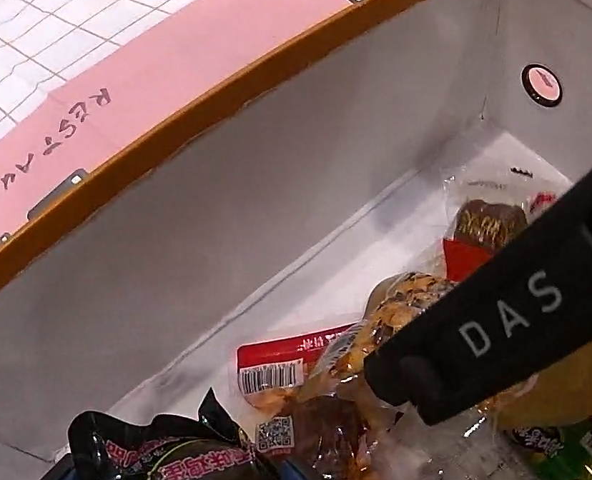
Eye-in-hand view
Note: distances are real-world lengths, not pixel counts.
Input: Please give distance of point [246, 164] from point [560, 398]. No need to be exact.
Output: 12 cm
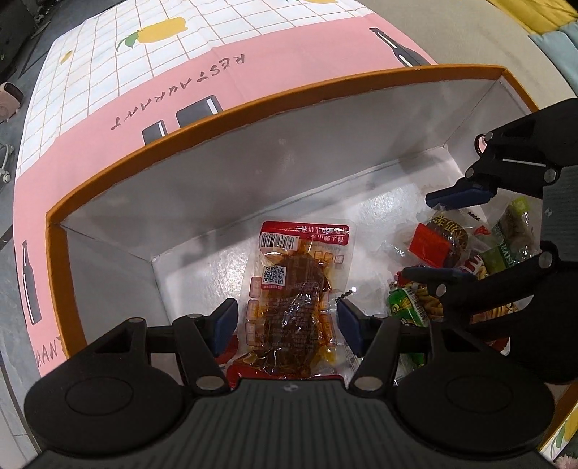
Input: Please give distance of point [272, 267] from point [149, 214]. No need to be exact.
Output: 8 cm
